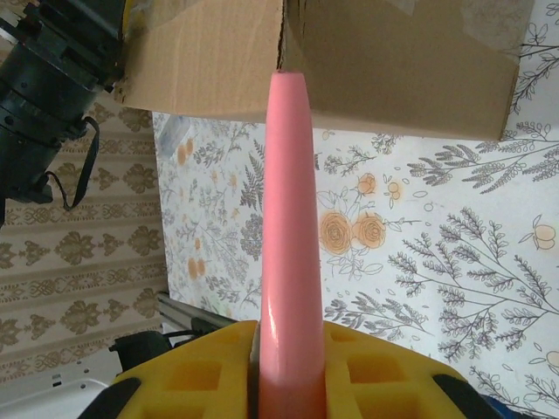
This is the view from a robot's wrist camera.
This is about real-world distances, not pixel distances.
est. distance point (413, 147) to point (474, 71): 0.084 metres
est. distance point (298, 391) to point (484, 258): 0.193 metres
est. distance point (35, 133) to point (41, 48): 0.062 metres
